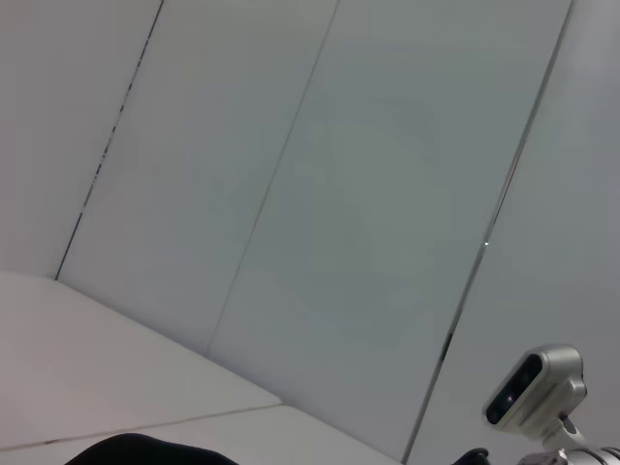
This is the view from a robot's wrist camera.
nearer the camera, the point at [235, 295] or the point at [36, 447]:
The point at [36, 447]
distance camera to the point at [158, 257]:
109.9 centimeters
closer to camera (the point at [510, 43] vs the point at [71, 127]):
The point at [510, 43]
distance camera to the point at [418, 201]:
90.7 centimeters
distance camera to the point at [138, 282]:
111.0 centimeters
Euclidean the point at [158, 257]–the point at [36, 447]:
61.6 centimeters
